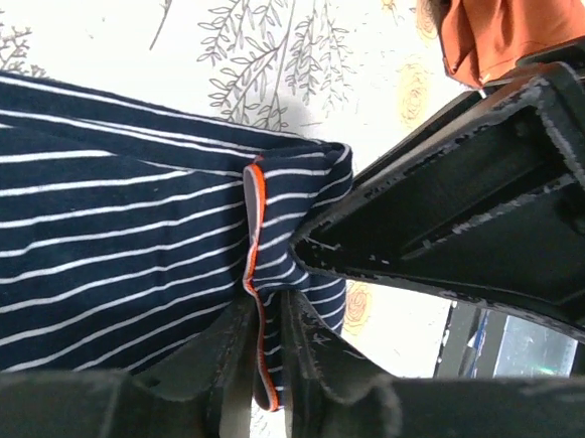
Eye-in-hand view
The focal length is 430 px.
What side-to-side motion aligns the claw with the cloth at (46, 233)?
5.2 cm to the left.
